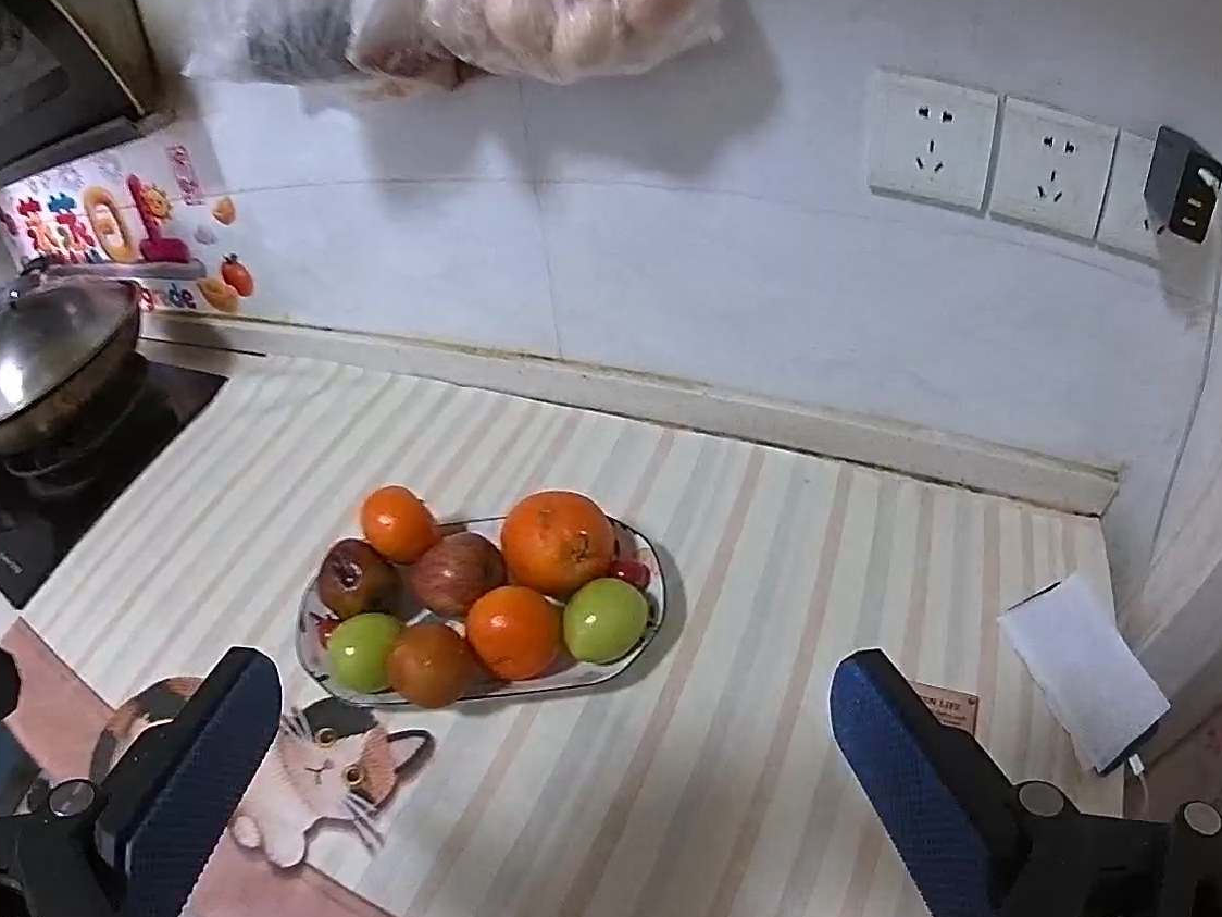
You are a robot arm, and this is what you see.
Input: Which is smaller in the real world: the big orange @ (560, 541) or the green apple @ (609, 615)?
(A) the big orange (B) the green apple
Output: B
Input: Considering only width, is the small orange @ (512, 624) too wide to pass between fingers opened to 30 mm?
(A) No (B) Yes
Output: B
Input: Looking through the camera, how would the green apple @ (609, 615) have to move, left/right, up/down and forward/back, to end up at the small orange @ (512, 624)?
(A) left by 61 mm, down by 5 mm, back by 4 mm (B) right by 61 mm, down by 5 mm, back by 4 mm
Output: A
